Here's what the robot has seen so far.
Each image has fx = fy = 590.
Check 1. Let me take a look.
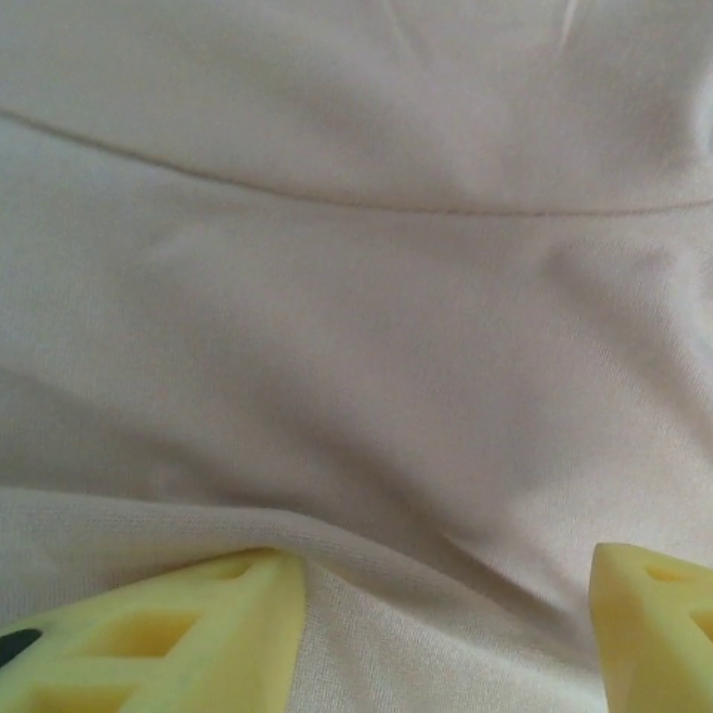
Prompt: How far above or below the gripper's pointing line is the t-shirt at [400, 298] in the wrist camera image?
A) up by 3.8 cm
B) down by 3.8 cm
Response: A) up by 3.8 cm

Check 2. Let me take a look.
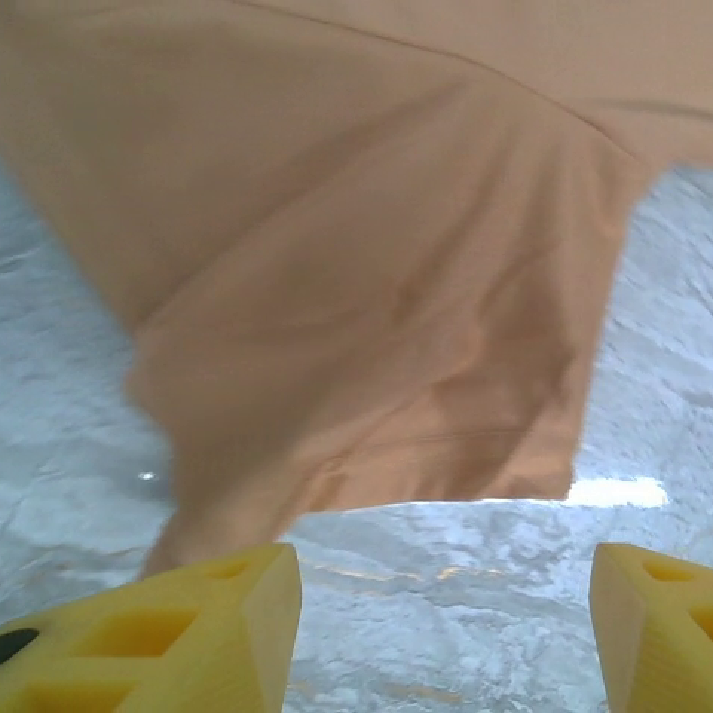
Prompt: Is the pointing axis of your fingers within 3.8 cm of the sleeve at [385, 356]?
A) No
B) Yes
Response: B) Yes

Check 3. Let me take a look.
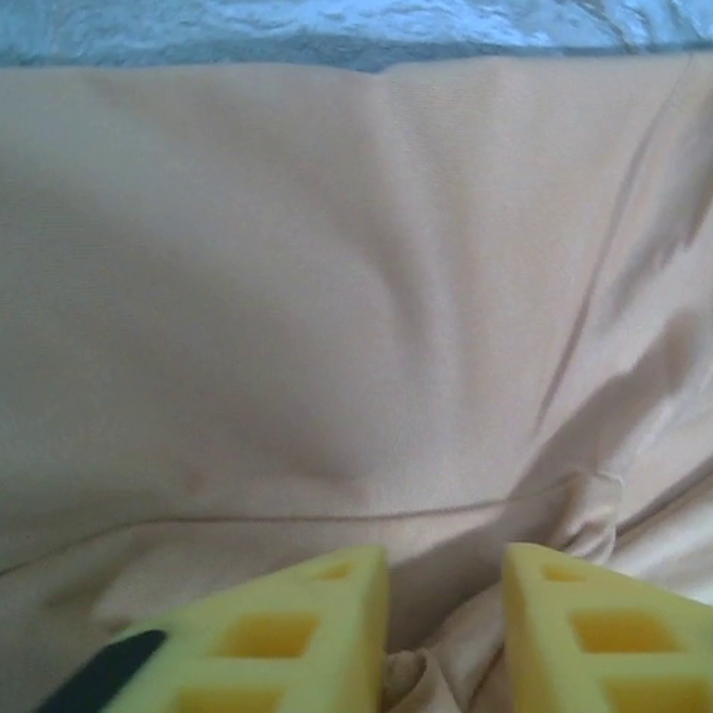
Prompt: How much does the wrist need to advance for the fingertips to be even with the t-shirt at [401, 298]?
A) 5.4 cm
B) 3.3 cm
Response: A) 5.4 cm

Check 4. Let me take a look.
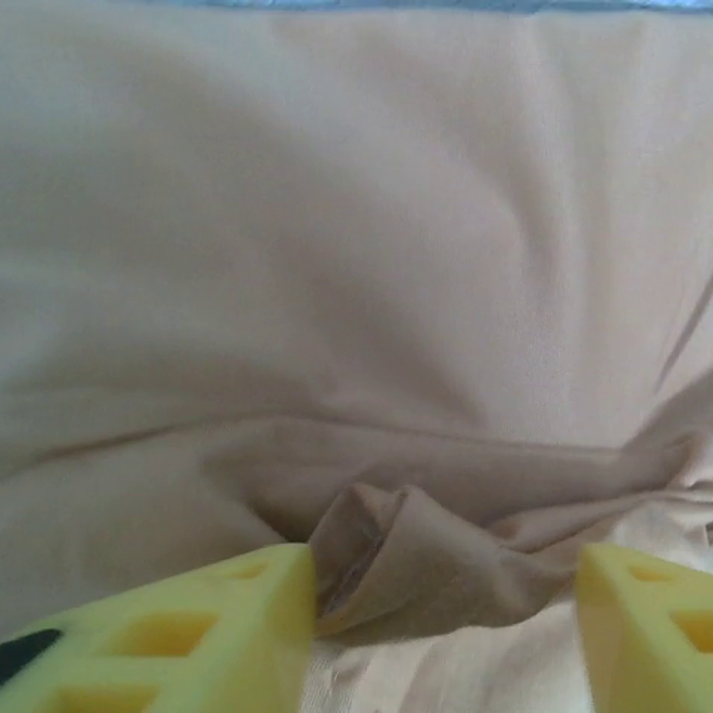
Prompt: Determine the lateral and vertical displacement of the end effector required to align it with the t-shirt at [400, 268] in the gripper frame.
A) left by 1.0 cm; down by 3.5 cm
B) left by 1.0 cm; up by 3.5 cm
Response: B) left by 1.0 cm; up by 3.5 cm

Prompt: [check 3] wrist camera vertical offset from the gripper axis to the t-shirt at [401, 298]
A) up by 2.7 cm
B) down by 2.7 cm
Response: A) up by 2.7 cm

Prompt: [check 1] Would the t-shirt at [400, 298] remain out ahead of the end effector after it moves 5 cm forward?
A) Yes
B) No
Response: B) No

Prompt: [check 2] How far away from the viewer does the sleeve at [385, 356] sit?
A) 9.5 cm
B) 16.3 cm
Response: B) 16.3 cm

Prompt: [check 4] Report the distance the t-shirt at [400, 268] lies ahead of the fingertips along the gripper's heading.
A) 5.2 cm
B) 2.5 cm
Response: A) 5.2 cm

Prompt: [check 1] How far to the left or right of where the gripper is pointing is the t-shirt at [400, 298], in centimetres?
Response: Left by 0.8 cm

